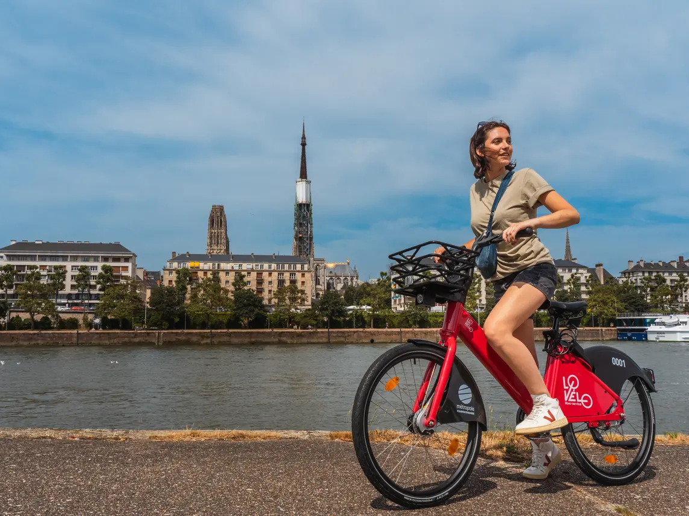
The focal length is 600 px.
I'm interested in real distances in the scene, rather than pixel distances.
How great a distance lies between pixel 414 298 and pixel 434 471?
1092 mm

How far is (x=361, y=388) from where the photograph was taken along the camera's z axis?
297cm

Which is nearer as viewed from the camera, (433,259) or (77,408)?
(433,259)

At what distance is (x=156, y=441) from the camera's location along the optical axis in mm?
4875

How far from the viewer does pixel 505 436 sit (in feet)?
17.2

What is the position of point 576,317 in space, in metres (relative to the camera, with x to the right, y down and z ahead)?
(1.52, 0.39, 3.85)

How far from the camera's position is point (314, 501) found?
10.3ft

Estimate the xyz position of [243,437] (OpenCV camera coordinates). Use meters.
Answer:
(-0.87, 1.56, 5.19)

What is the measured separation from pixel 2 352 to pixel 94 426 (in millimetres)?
52216

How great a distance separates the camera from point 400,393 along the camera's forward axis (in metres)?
3.19

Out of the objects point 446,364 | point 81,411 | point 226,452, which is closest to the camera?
point 446,364

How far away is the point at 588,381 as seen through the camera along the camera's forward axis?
3.79 m

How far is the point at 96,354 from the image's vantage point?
55.2 metres

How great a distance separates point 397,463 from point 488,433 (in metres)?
2.20

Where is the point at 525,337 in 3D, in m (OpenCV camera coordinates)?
(1.12, 0.49, 3.66)

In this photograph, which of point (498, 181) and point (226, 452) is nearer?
point (498, 181)

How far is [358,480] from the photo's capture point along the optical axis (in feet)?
11.8

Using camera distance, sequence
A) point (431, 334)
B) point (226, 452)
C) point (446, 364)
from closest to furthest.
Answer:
point (446, 364)
point (226, 452)
point (431, 334)

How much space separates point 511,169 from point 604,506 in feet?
6.57

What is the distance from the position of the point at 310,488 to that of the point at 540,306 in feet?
5.59

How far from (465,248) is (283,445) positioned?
2361 mm

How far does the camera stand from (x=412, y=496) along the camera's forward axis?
303cm
